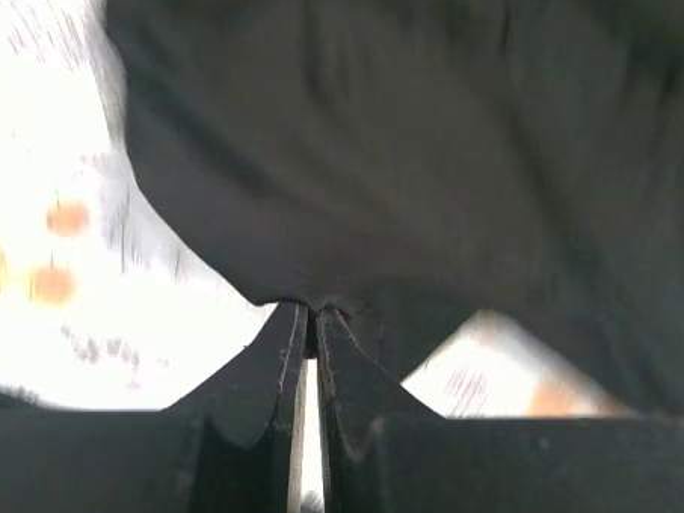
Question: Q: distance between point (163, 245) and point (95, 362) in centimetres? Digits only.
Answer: 7.6

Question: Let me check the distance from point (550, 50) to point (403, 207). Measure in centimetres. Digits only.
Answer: 12.5

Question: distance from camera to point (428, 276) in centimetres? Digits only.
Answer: 35.4

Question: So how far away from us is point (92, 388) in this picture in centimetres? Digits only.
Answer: 32.3

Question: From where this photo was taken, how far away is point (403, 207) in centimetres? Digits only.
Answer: 34.3

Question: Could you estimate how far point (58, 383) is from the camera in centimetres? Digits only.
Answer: 31.8

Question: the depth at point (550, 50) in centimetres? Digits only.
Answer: 34.6

